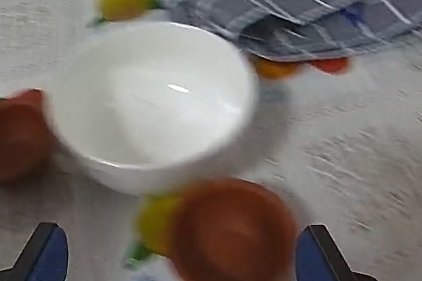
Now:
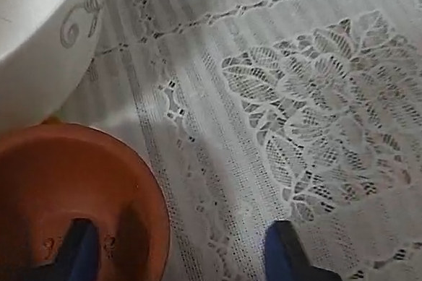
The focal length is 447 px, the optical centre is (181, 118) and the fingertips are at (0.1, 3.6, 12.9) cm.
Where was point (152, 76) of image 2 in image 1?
[260, 154]
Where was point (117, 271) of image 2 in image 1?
[262, 261]
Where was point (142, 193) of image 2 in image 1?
[282, 222]
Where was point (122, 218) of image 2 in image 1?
[266, 232]
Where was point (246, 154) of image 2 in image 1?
[318, 200]
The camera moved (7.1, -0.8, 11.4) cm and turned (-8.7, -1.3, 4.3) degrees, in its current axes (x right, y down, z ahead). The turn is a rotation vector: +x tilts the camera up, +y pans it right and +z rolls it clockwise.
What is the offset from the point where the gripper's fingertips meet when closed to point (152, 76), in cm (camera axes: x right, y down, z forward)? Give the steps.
Same point in image 1: (260, 154)
Lens distortion: small
Corrected for the turn = (260, 154) rotated by (8.7, 1.3, -4.3) degrees = (270, 80)
Parallax in x = 270 - 152 = 118 px
Pixels from centre = 270 - 181 = 89 px
Depth = (focal length * move right - pixels from centre * move ahead) / parallax = (447 * 7.1 - 89 * 11.4) / 118 = (3173.7 - 1014.6) / 118 = 2159.1 / 118 = 18.3 cm
Right of the camera = (x - centre x) * depth / focal length = (152 - 181) * 18.3 / 447 = -1.2 cm
Down from the camera = (y - centre y) * depth / focal length = (76 - 118) * 18.3 / 447 = -1.7 cm
Offset = (right, down, depth) - fingertips = (-1.2, -1.7, 18.3) - (0.1, 3.6, 12.9) = (-1.3, -5.3, 5.4) cm
Is that point where the fingertips would close? no
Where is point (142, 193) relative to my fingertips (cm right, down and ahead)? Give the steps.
Same point in image 1: (282, 222)
Lens distortion: small
Corrected for the turn = (282, 222) rotated by (8.7, 1.3, -4.3) degrees = (295, 145)
Parallax in x = 295 - 142 = 153 px
Pixels from centre = 295 - 181 = 114 px
Depth = (focal length * move right - pixels from centre * move ahead) / parallax = (447 * 7.1 - 114 * 11.4) / 153 = (3173.7 - 1299.6) / 153 = 1874.1 / 153 = 12.2 cm
Right of the camera = (x - centre x) * depth / focal length = (142 - 181) * 12.2 / 447 = -1.1 cm
Down from the camera = (y - centre y) * depth / focal length = (193 - 118) * 12.2 / 447 = 2.0 cm
Offset = (right, down, depth) - fingertips = (-1.1, 2.0, 12.2) - (0.1, 3.6, 12.9) = (-1.2, -1.6, -0.7) cm
Is that point where the fingertips would close? maybe
